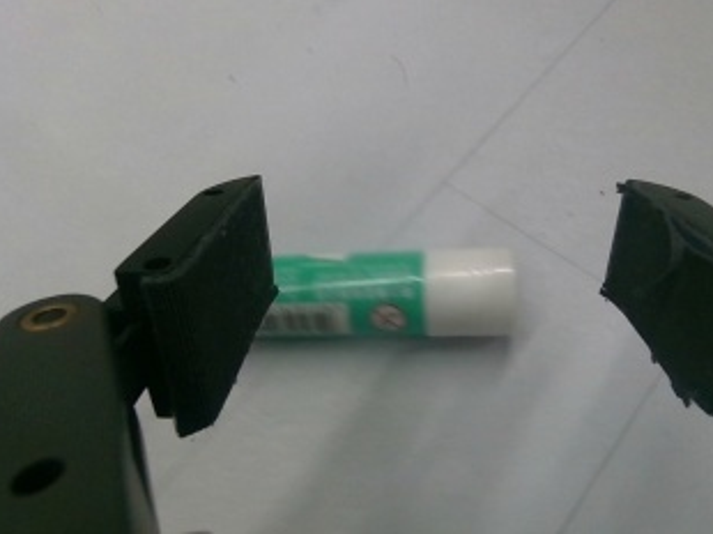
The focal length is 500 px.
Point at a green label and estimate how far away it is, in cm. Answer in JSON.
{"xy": [348, 295], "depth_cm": 14.2}
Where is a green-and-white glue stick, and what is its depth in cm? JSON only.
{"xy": [435, 293], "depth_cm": 14.2}
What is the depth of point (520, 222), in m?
0.17
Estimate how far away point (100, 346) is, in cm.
6.5
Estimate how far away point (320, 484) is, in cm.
14.2
